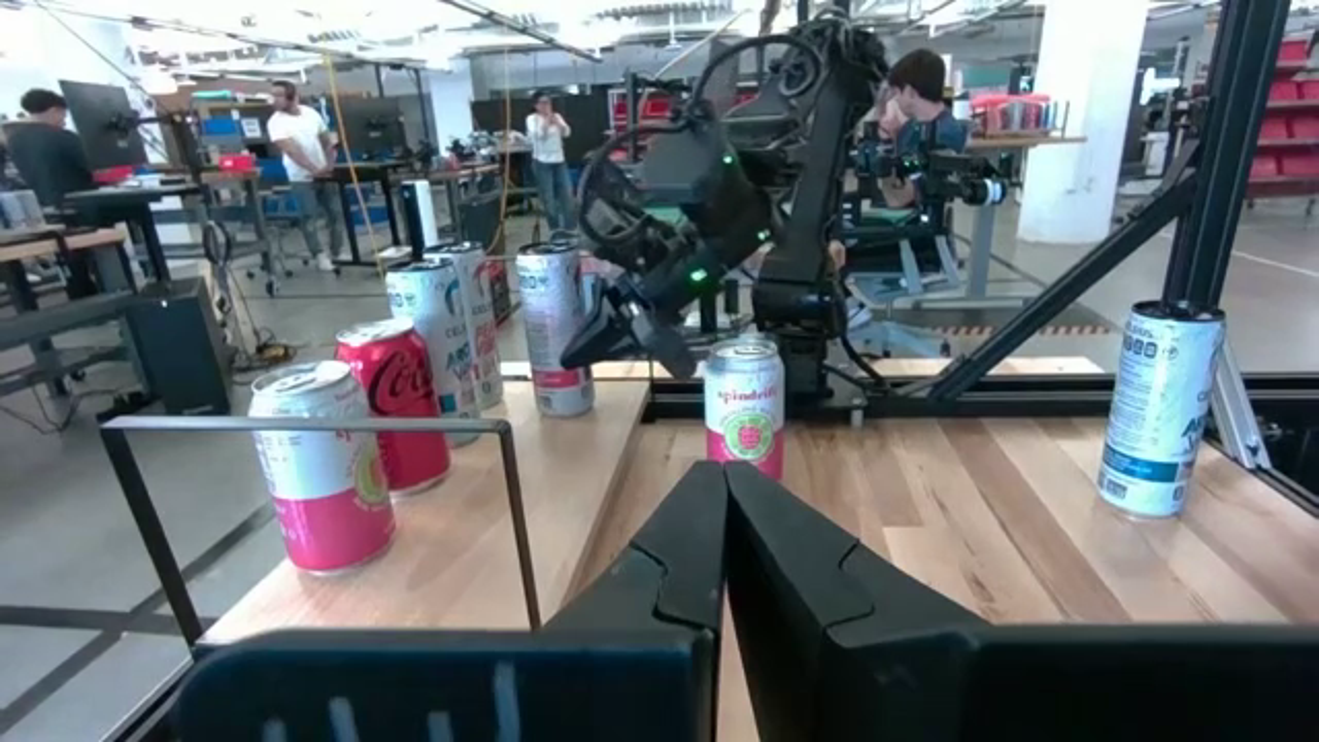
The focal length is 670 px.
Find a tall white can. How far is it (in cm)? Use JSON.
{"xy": [547, 260], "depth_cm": 56.9}
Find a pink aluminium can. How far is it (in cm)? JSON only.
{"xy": [745, 363], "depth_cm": 52.5}
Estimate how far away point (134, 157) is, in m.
3.721
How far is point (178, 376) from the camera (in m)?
3.144
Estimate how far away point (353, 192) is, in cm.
460.4
